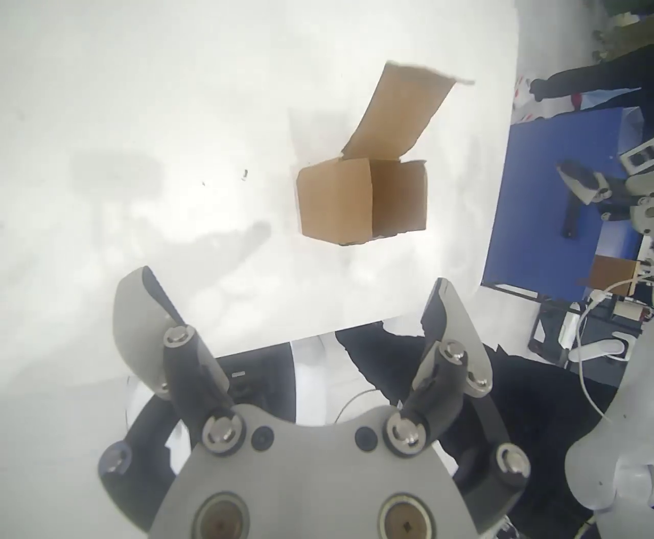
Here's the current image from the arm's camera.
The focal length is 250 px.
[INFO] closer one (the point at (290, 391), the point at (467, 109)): point at (467, 109)
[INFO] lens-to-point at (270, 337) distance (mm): 319
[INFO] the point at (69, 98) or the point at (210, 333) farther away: point at (210, 333)
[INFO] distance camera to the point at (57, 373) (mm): 216
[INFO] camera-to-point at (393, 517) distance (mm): 47
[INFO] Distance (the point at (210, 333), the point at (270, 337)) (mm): 75
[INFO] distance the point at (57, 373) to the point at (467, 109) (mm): 654
